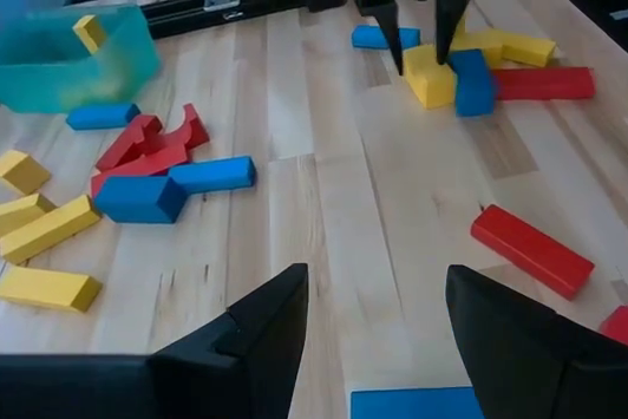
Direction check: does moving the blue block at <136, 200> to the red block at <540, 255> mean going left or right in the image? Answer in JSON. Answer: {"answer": "right"}
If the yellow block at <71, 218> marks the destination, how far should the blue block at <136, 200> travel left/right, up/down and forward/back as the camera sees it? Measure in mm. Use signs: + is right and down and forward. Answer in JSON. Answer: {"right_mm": -66, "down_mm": 15, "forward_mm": 17}
